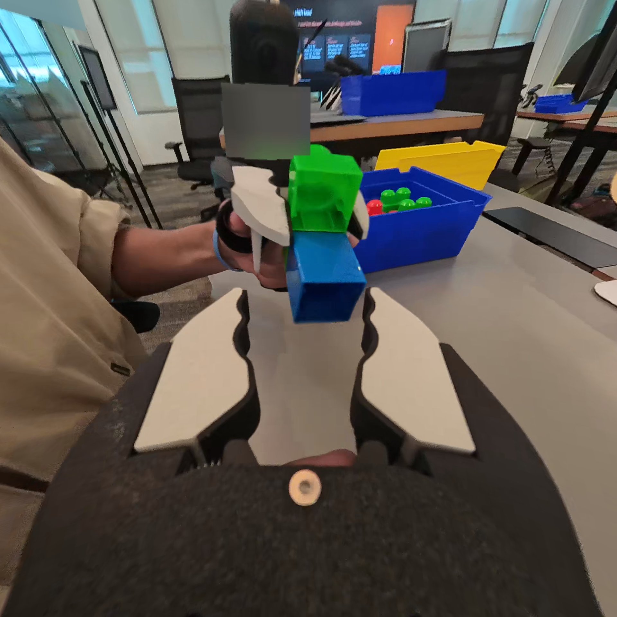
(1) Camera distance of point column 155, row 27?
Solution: 358.0 cm.
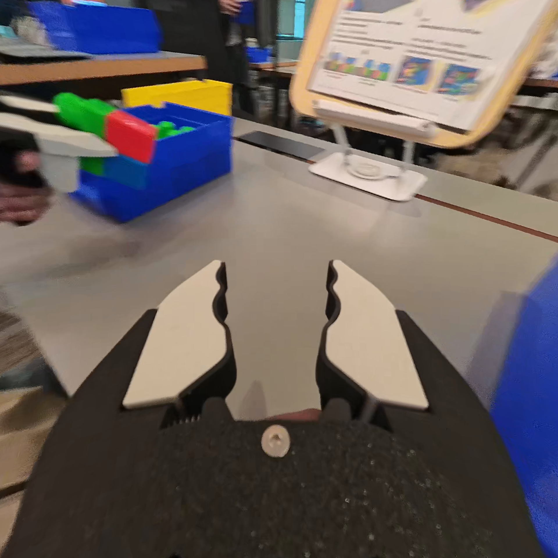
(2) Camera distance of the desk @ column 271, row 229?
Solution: 38.4 cm.
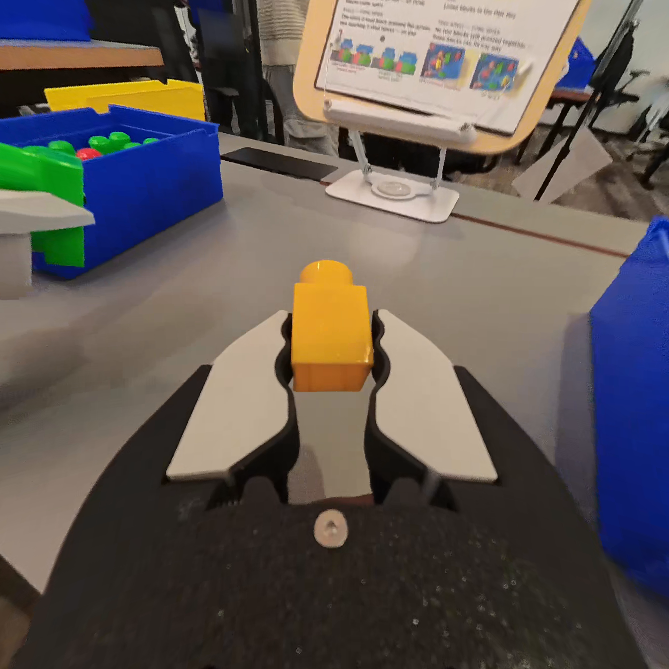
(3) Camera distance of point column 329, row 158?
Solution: 66.7 cm.
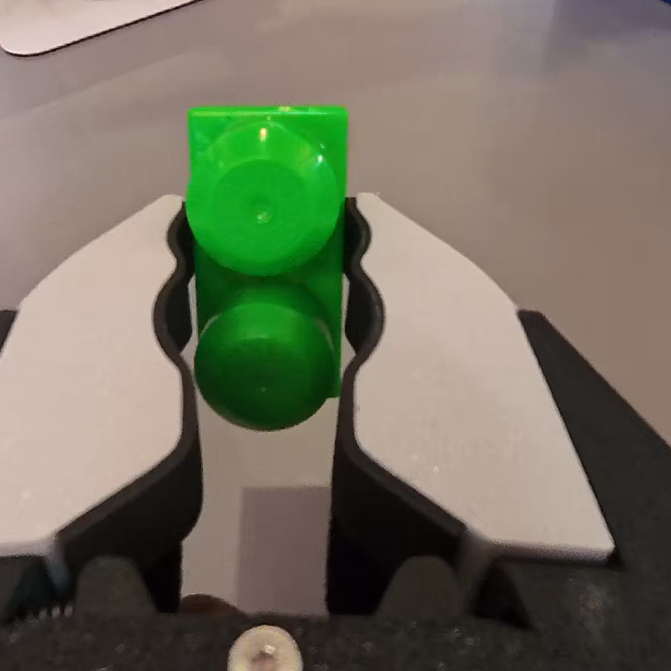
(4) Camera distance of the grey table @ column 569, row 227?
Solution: 30.4 cm.
